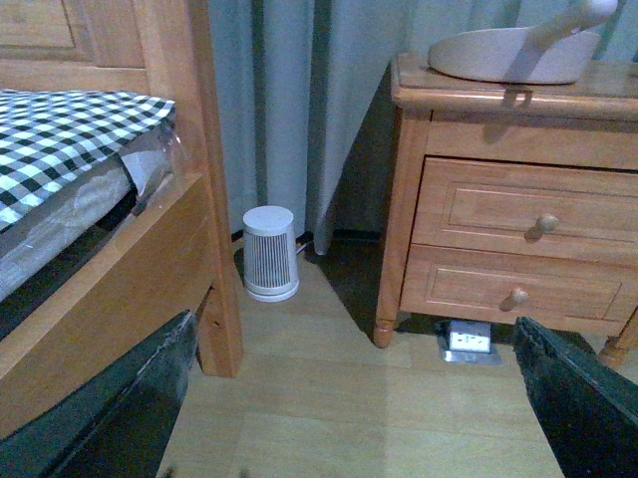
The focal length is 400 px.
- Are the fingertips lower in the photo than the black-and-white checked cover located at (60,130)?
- Yes.
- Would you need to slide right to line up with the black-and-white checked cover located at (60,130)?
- No
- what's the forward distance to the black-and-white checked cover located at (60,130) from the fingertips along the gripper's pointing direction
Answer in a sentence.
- In the gripper's forward direction, the gap from the tips to the black-and-white checked cover located at (60,130) measures 247 millimetres.
